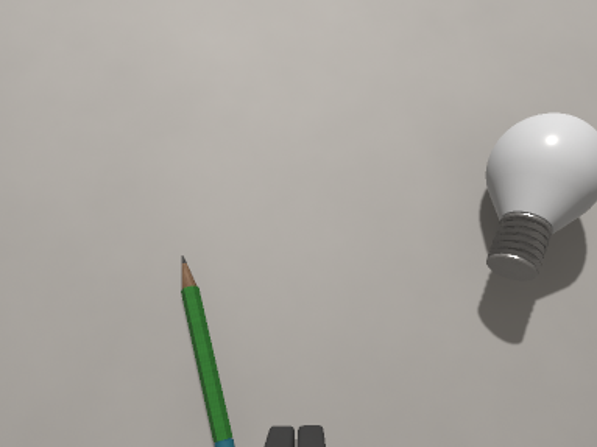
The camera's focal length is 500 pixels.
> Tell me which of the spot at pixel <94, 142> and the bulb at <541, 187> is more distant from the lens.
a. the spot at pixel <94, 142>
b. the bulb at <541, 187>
a
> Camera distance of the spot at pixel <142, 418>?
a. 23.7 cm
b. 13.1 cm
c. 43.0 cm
a
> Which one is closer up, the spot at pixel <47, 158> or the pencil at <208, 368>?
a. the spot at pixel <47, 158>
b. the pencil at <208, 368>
b
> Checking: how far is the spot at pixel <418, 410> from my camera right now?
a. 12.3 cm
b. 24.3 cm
b
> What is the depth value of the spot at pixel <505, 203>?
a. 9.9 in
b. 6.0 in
a
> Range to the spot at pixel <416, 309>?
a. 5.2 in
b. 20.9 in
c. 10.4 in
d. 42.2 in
c
